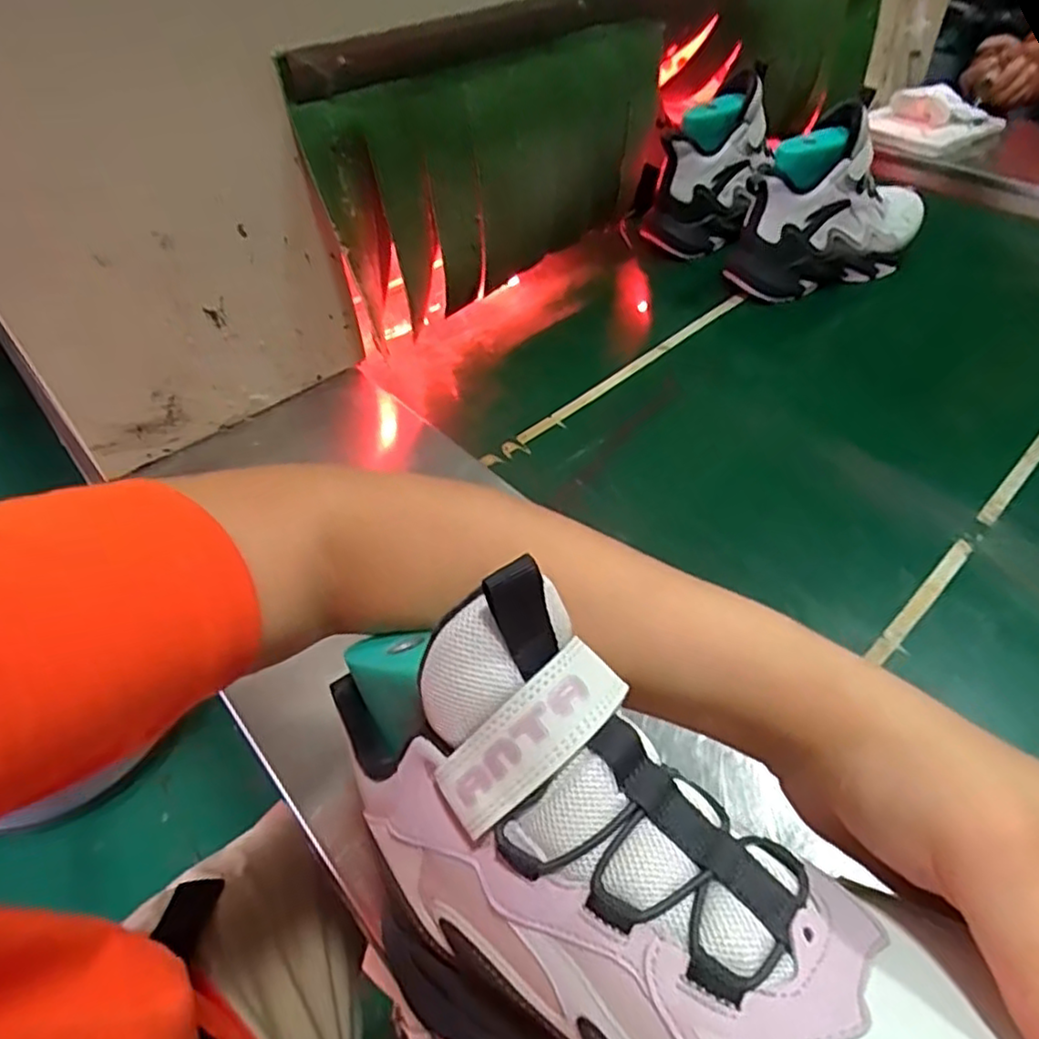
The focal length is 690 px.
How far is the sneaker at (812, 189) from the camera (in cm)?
71.0
